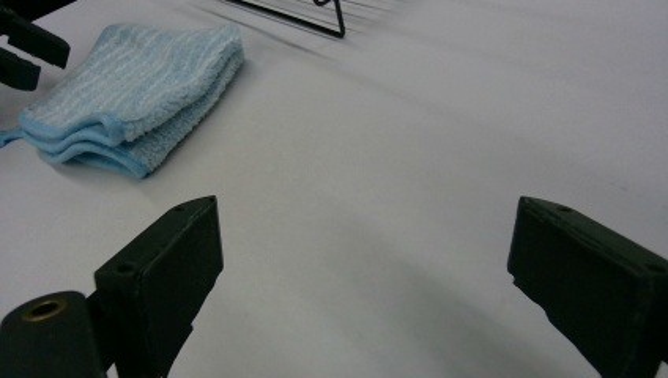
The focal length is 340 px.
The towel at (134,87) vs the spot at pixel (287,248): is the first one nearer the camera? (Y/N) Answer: N
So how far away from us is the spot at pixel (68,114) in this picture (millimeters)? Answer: I'd say 241 mm.
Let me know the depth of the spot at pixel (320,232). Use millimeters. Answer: Roughly 170 mm from the viewpoint.
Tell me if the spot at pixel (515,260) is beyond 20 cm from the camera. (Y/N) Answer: N
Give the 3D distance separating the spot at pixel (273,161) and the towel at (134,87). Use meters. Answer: roughly 0.130 m
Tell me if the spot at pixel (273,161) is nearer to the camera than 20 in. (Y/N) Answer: Y
